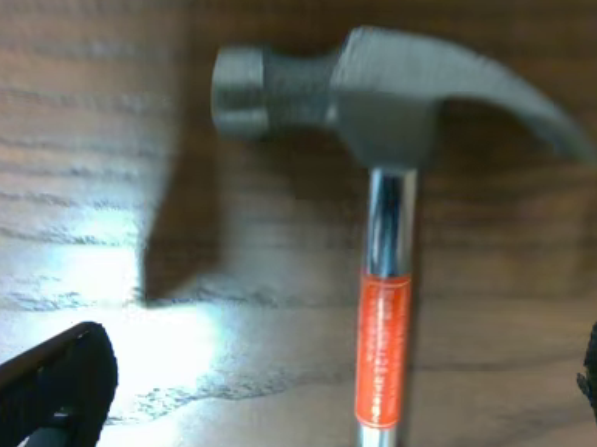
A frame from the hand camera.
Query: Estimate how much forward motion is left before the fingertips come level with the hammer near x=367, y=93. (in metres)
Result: 0.010
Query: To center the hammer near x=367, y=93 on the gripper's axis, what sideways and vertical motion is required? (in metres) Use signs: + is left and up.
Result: (-0.005, 0.049)
